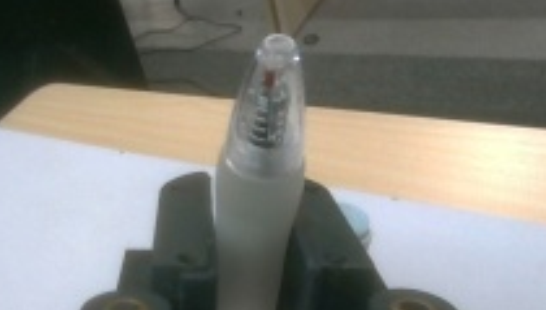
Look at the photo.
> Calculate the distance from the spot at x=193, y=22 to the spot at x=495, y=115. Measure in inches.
About 45 in.
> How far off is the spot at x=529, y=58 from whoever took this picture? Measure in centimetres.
Roughly 158 cm.
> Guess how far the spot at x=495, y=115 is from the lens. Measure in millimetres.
That's 1427 mm.
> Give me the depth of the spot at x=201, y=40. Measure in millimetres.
I'd estimate 2002 mm.
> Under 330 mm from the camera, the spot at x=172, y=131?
nope
